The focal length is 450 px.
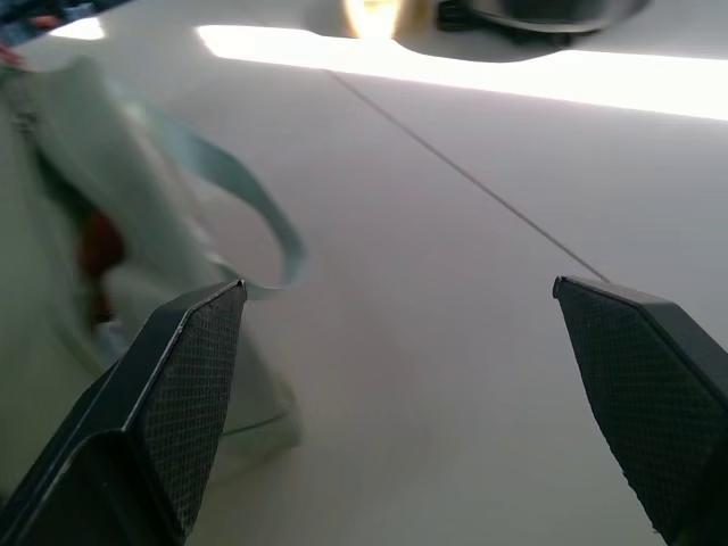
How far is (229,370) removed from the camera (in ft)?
0.293

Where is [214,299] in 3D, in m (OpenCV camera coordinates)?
(-0.027, 0.005, 0.085)

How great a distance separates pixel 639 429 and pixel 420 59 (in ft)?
1.661

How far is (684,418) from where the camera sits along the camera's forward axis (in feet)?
0.209

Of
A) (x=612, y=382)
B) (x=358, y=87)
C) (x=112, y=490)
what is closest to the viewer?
(x=112, y=490)

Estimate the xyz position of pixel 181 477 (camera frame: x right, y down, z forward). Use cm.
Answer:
(-2.6, 3.1, 6.7)

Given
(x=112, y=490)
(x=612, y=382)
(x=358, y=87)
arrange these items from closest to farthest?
(x=112, y=490)
(x=612, y=382)
(x=358, y=87)

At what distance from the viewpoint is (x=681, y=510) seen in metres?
0.065

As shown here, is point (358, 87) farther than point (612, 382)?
Yes

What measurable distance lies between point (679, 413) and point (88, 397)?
0.276ft

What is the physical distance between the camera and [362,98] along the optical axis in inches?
18.85

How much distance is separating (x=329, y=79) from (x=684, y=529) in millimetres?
529

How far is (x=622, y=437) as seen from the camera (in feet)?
0.255

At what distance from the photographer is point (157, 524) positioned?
0.212ft

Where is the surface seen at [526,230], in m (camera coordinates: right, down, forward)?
(0.118, -0.030, 0.315)

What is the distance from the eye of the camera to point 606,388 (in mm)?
82

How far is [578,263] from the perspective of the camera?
0.940 ft

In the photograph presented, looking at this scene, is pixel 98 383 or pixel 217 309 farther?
pixel 217 309

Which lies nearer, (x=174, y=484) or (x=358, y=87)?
(x=174, y=484)

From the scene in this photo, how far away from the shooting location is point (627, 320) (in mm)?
76

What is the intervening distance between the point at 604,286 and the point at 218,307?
0.076 metres

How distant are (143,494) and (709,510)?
0.081m
